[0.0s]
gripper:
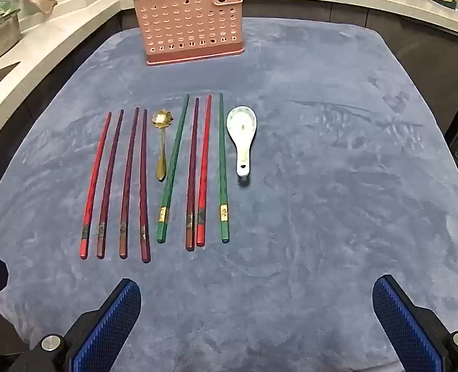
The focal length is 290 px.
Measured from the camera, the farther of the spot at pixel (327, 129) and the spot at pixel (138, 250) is the spot at pixel (327, 129).
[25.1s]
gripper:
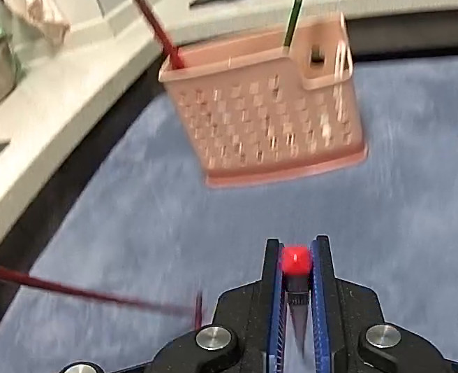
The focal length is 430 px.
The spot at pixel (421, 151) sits 43 centimeters from the camera.
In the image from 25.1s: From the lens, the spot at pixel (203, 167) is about 49 centimeters away.
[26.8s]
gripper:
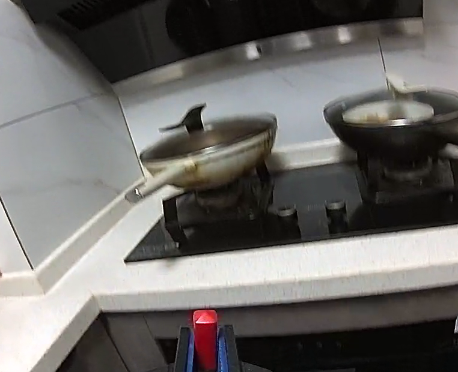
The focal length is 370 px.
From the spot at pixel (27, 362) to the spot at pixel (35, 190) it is 39 centimeters.
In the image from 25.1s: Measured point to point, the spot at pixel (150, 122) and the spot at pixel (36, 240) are 25 centimeters apart.
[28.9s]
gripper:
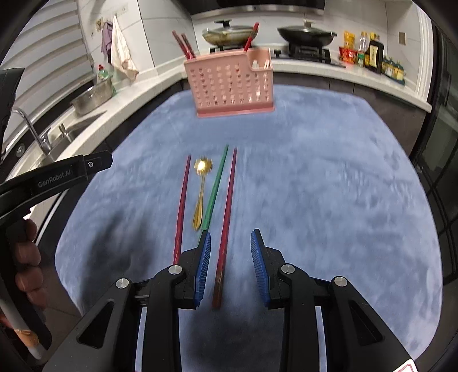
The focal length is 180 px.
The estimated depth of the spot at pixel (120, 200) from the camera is 26 centimeters.
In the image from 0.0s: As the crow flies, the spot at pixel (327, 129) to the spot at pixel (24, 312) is 44 centimeters.
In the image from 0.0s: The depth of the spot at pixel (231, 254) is 26 centimeters.
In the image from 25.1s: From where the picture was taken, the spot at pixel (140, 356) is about 36 centimeters away.
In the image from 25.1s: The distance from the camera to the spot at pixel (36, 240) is 59 centimeters.
